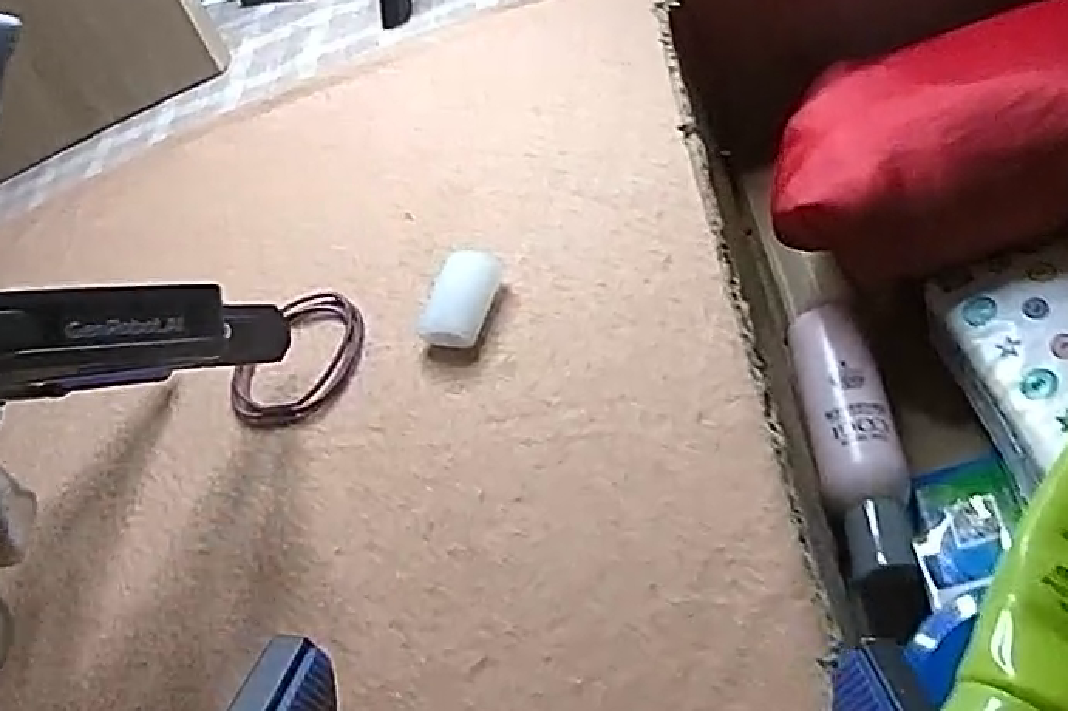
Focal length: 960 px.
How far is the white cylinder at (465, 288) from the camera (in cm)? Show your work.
True span ~ 3.5 cm
Edges: (440, 357), (480, 251)
Span in the image = sqrt((480 - 440)**2 + (357 - 251)**2) = 113 px
Depth = focal length * true span / span in the image = 960 * 3.5 / 113 = 29.7 cm
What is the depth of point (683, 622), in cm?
22.3
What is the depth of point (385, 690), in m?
0.240
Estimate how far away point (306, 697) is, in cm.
10.7
